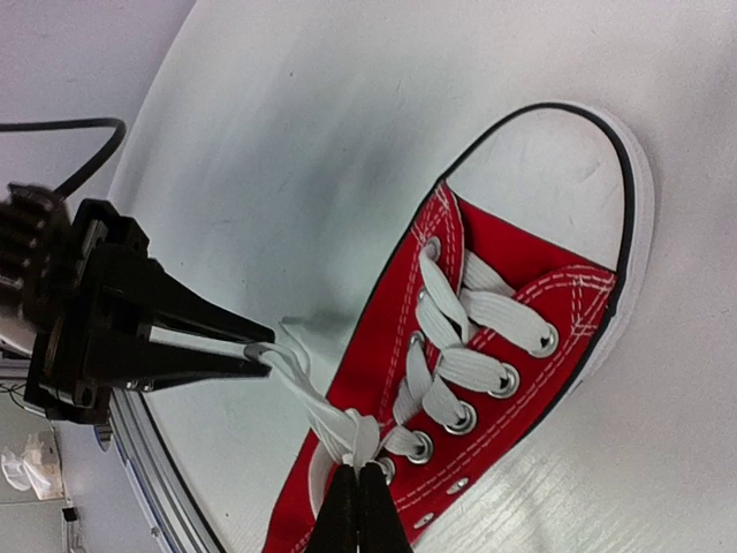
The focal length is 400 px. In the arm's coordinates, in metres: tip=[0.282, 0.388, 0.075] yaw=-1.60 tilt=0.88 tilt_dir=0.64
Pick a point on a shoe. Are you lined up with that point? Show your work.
Shoe: at (504, 294)
Where the gripper would land if it went straight down: (409, 458)
Gap right in the image ≈ 0.027 m
Gap up in the image ≈ 0.049 m
Image right, in the arm's axes = (cos(yaw), sin(yaw)) = (cos(-1.60), sin(-1.60)) = (-0.029, -1.000)
Image up, in the arm's axes = (-sin(yaw), cos(yaw)) = (1.000, -0.029)
Move = gap right × image right + gap up × image up = 0.027 × (-0.029, -1.000) + 0.049 × (1.000, -0.029) = (0.048, -0.028) m
Target = tip + move = (0.282, 0.388) + (0.048, -0.028) = (0.330, 0.360) m
Length of the move = √(0.048² + (-0.028)²) = 0.056 m
Lined up (within 0.02 m)? 0.056 ≥ 0.02, so no
